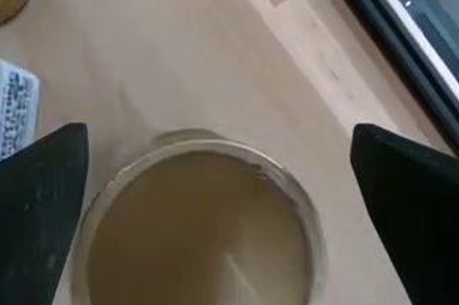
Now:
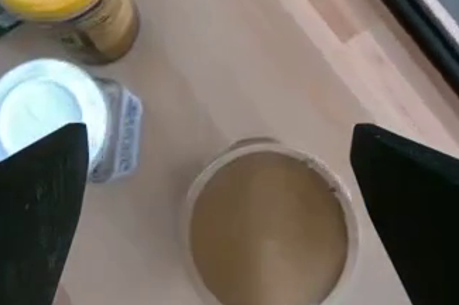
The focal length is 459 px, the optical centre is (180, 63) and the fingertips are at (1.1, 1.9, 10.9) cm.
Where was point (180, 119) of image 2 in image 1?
[90, 103]
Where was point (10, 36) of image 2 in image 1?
out of view
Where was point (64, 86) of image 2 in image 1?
out of view
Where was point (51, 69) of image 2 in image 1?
out of view
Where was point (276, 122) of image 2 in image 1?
[208, 106]
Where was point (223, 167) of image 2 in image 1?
[149, 168]
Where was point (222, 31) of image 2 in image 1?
out of view
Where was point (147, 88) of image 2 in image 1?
[45, 62]
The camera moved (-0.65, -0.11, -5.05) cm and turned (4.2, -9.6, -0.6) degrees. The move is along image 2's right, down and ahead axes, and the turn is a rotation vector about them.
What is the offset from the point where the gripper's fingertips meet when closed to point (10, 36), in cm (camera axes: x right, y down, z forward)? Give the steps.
Match in image 1: out of view, so can't triangulate
Estimated depth ≈ 27.4 cm
Right of the camera = (x - centre x) × depth / focal length = (10 - 180) × 27.4 / 459 = -10.1 cm
Down from the camera = (y - centre y) × depth / focal length = (36 - 63) × 27.4 / 459 = -1.6 cm
Offset = (right, down, depth) - fingertips = (-10.1, -1.6, 27.4) - (1.1, 1.9, 10.9) = (-11.2, -3.5, 16.5) cm
Would the fingertips close on that exact spot? no
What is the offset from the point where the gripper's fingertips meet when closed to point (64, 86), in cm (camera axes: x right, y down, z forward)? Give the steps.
Match in image 1: out of view, so can't triangulate
Estimated depth ≈ 16.0 cm
Right of the camera = (x - centre x) × depth / focal length = (64 - 180) × 16.0 / 459 = -4.0 cm
Down from the camera = (y - centre y) × depth / focal length = (86 - 63) × 16.0 / 459 = 0.8 cm
Offset = (right, down, depth) - fingertips = (-4.0, 0.8, 16.0) - (1.1, 1.9, 10.9) = (-5.1, -1.1, 5.1) cm
Would the fingertips close on that exact spot? no
